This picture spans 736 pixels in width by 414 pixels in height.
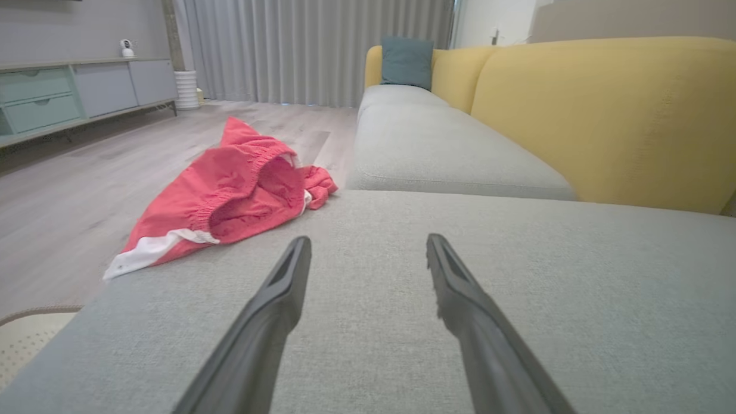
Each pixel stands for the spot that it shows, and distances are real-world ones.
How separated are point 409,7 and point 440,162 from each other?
10.831 feet

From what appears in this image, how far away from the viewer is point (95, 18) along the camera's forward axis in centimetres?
213.3

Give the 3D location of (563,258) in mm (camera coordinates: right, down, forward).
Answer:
(225, 60, 329)

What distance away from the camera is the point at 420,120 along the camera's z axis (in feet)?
3.639

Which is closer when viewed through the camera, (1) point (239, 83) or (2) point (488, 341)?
(2) point (488, 341)

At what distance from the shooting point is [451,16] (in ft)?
10.789

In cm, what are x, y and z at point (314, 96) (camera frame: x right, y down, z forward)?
(-65.5, -137.0, 364.3)

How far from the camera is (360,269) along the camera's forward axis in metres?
0.303

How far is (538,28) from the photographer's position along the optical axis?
5.187 feet

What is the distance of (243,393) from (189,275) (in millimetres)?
289

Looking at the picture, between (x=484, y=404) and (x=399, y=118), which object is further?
(x=399, y=118)

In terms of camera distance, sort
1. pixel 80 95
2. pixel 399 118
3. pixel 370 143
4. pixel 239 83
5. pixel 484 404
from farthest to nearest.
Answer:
1. pixel 239 83
2. pixel 80 95
3. pixel 399 118
4. pixel 370 143
5. pixel 484 404

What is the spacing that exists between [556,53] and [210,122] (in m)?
2.582

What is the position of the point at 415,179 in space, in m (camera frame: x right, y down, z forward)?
(0.108, -0.063, 0.673)

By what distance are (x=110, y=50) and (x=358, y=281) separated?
10.480ft

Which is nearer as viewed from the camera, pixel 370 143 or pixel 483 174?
pixel 483 174

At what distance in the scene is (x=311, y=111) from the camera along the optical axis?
3.297 metres

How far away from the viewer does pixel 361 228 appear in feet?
1.234

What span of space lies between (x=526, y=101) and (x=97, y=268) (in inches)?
58.74

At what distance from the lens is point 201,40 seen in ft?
11.087

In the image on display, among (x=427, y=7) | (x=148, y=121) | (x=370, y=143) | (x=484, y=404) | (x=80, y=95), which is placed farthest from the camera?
(x=427, y=7)

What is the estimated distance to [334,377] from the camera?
0.673ft

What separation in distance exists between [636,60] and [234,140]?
839mm
